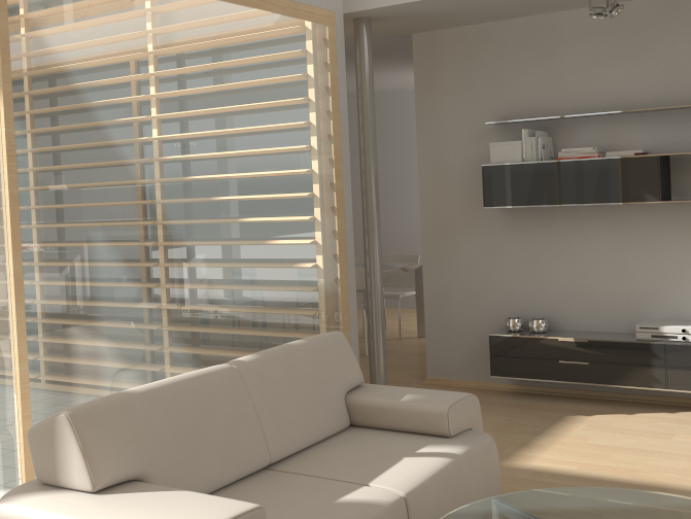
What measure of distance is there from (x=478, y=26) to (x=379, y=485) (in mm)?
4198

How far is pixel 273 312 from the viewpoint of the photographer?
5345 millimetres

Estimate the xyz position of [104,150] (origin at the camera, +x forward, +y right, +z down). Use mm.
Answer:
(4194, -1122, -506)

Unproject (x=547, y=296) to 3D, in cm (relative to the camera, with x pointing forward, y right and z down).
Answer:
(662, 144, 26)

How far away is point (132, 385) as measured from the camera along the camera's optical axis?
4362mm

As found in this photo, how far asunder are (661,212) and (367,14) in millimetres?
2366

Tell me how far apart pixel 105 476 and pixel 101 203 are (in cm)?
156

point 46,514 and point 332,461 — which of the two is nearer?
point 46,514

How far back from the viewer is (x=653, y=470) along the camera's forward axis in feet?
16.0

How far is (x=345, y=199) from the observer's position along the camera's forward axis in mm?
6034

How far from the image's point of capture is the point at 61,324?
3.99 meters

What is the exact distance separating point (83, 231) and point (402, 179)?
759 cm

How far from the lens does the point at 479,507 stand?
132 inches

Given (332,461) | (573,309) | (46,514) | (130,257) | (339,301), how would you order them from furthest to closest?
(573,309), (339,301), (130,257), (332,461), (46,514)

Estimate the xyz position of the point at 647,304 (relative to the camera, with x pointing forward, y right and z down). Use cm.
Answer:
(626, 203, 30)

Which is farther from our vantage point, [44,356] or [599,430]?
[599,430]

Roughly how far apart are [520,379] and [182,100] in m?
3.20

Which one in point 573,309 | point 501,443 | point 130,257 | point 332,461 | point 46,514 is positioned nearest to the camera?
point 46,514

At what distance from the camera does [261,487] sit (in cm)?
348

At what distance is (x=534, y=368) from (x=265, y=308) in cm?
215

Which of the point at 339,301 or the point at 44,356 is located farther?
the point at 339,301

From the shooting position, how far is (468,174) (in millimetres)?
6844

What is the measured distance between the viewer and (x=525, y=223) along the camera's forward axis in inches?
262
